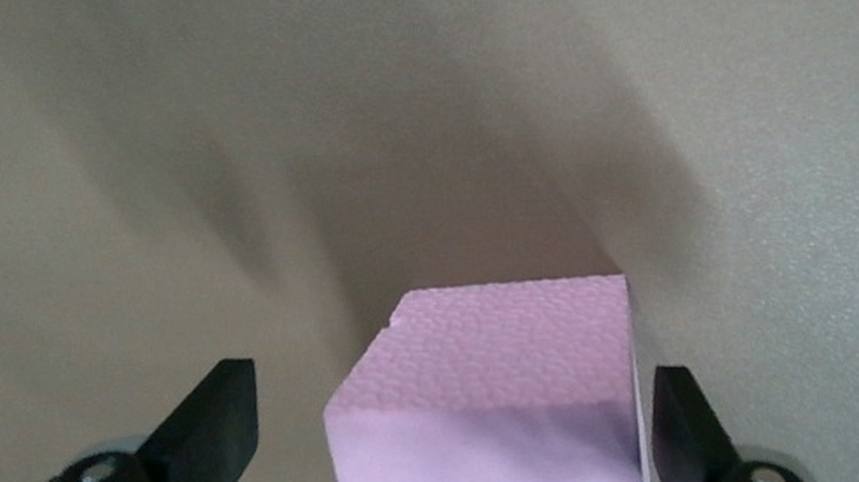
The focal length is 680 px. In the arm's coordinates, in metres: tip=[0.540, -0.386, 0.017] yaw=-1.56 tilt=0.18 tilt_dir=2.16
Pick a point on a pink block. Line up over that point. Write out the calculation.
Pink block: at (493, 416)
Spot straight below the gripper: (456, 399)
Gap right in the picture: about 0.015 m
Gap up in the picture: about 0.019 m (measured in the arm's xy plane; from this camera angle, the point appears below the landing spot)
Picture right, in the arm's axes = (cos(yaw), sin(yaw)) = (cos(-1.56), sin(-1.56)) = (0.011, -1.000)
Picture up, in the arm's axes = (-sin(yaw), cos(yaw)) = (1.000, 0.011)
Move = gap right * picture right + gap up * picture up = 0.015 * (0.011, -1.000) + 0.019 * (1.000, 0.011) = (0.019, -0.015) m
Goal = tip + move = (0.540, -0.386) + (0.019, -0.015) = (0.559, -0.401) m
Distance to move = sqrt(0.019^2 + (-0.015)^2) = 0.024 m
Lined up already (within 0.02 m)? 0.024 >= 0.02, so no
